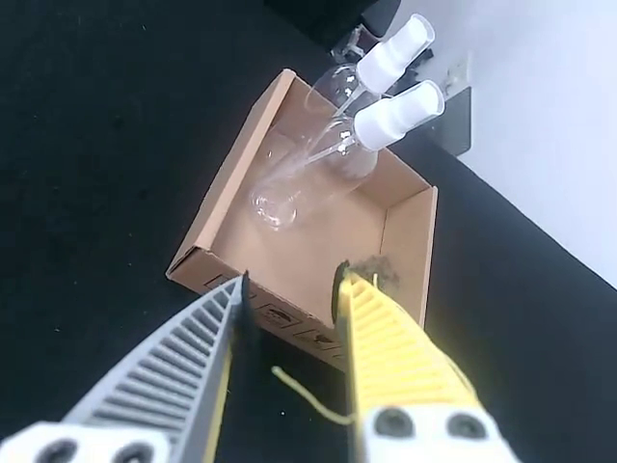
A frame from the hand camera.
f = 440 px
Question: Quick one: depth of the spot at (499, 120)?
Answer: 1.186 m.

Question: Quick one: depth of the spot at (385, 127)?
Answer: 0.223 m.

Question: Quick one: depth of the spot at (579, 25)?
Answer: 1.025 m.

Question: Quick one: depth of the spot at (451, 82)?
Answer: 1.435 m.

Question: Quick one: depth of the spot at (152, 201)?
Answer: 0.264 m.

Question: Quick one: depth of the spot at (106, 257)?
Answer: 0.237 m.

